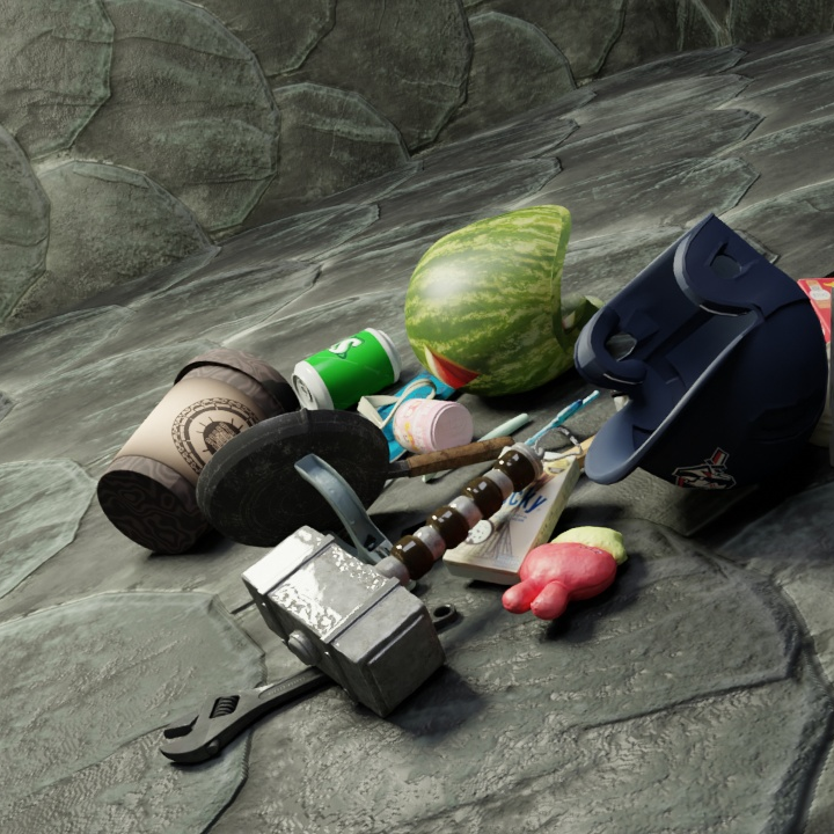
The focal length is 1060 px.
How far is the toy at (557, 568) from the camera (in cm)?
93.0
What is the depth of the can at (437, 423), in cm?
126.9
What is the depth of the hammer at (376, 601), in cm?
96.1
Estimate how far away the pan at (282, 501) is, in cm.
113.6
